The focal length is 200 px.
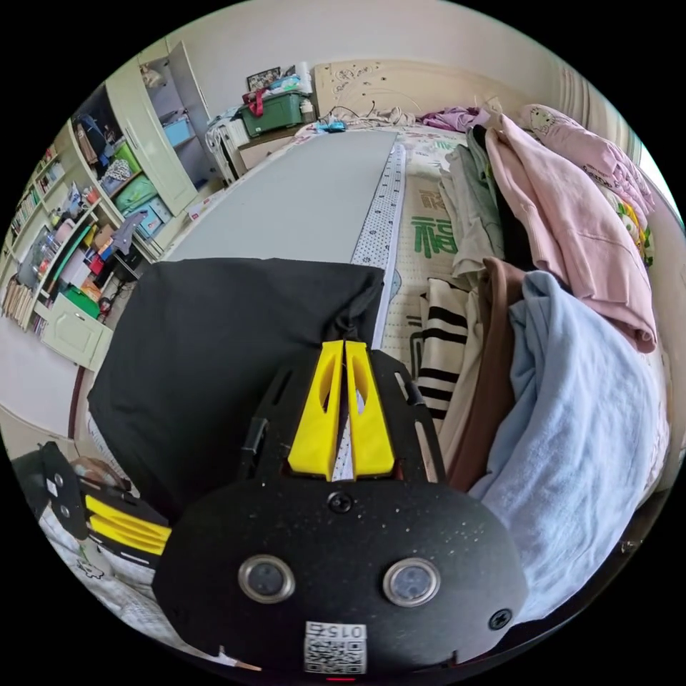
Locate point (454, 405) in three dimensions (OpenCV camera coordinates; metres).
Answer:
(0.093, 0.046, 0.148)

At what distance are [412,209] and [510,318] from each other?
269 mm

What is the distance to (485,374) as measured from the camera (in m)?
0.14

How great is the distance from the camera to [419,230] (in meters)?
0.27

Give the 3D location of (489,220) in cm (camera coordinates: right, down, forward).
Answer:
(19.5, -16.8, 19.1)

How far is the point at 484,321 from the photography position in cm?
15.5

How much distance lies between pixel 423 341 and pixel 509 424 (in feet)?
0.38

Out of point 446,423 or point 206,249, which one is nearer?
point 446,423

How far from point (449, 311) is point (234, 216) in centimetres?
45.8

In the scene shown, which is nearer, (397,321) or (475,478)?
(475,478)

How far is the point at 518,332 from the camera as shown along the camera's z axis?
0.423ft

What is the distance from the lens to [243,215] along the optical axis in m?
0.35

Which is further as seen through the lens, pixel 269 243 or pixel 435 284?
pixel 269 243

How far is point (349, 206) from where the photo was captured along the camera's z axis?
0.993 feet

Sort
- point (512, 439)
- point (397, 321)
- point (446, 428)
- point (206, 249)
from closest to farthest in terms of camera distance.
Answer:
1. point (512, 439)
2. point (446, 428)
3. point (397, 321)
4. point (206, 249)

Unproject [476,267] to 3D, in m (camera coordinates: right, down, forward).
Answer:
(0.152, -0.091, 0.187)

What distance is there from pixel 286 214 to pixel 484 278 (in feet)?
1.10

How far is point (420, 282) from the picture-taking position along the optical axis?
0.23 meters

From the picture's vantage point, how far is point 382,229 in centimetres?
26.7

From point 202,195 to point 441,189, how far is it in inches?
96.29

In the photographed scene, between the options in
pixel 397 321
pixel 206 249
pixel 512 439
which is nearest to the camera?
pixel 512 439

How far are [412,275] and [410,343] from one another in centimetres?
9.4

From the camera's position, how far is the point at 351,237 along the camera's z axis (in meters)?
0.26
